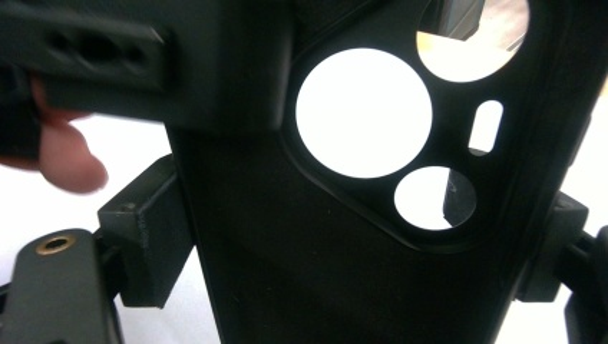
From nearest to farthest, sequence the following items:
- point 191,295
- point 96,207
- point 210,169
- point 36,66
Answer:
point 36,66, point 210,169, point 191,295, point 96,207

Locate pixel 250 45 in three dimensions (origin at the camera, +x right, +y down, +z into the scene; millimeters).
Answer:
(-9, -21, 53)

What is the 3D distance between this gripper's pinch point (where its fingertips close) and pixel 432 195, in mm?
149

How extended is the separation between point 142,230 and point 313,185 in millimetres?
37

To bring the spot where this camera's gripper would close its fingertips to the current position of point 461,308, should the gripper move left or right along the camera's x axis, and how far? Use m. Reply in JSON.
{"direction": "right", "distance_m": 0.029}

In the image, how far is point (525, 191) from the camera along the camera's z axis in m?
0.063

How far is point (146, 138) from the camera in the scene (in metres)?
0.321

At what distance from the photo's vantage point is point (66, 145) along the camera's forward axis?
3.50 inches

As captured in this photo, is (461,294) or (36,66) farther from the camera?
(461,294)

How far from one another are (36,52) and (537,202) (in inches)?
3.69

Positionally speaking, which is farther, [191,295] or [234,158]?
[191,295]

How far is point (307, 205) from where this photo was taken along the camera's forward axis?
71 mm

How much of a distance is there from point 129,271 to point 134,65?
47mm

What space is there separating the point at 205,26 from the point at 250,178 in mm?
32

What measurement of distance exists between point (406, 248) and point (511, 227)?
0.022 meters

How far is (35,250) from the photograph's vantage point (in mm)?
65

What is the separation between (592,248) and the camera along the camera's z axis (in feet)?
0.214

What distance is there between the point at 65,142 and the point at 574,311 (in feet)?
0.438

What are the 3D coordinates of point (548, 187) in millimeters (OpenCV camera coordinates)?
(49, 3, 62)

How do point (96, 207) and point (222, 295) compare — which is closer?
point (222, 295)

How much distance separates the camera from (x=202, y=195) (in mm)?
74

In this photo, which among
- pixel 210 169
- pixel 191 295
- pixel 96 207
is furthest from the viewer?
pixel 96 207

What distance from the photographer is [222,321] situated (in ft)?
0.288

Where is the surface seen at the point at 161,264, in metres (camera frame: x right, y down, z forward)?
(-0.033, 0.022, 0.072)

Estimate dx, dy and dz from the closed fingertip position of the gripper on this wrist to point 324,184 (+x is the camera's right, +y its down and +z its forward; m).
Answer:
(-0.004, -0.004, -0.043)

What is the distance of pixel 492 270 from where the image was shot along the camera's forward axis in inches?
2.77

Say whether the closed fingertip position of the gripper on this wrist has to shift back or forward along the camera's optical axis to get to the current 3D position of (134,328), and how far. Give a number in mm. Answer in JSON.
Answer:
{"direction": "forward", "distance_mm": 74}
